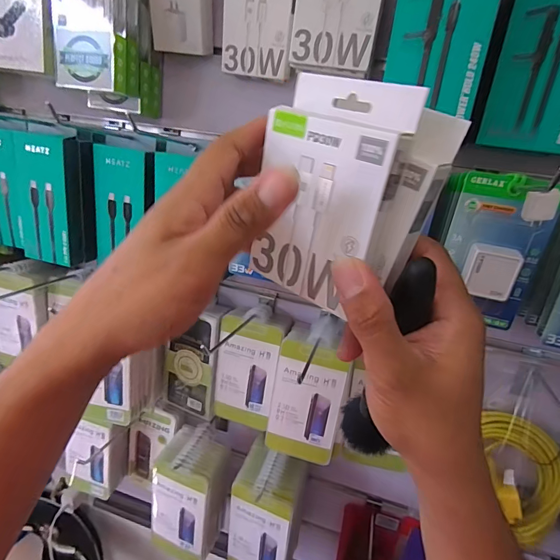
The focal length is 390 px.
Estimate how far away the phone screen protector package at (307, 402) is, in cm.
49.9
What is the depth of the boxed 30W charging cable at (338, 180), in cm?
21.8
